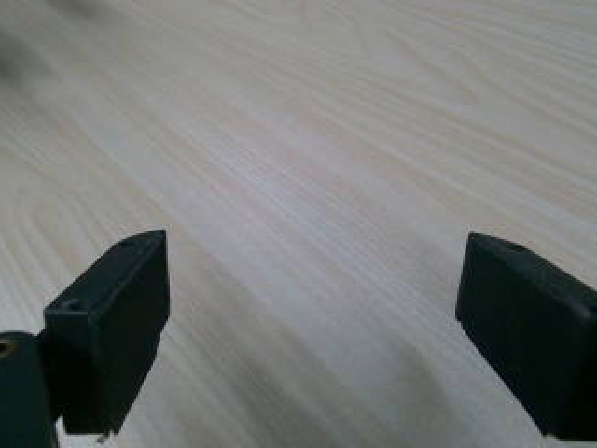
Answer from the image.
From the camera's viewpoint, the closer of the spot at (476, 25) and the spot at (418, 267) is the spot at (418, 267).
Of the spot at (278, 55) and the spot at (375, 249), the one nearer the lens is the spot at (375, 249).
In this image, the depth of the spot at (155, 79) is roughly 0.202 m.
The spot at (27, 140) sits 0.179 m from the camera.
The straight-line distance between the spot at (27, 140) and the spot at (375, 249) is 0.163 m.
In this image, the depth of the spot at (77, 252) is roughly 0.145 m.
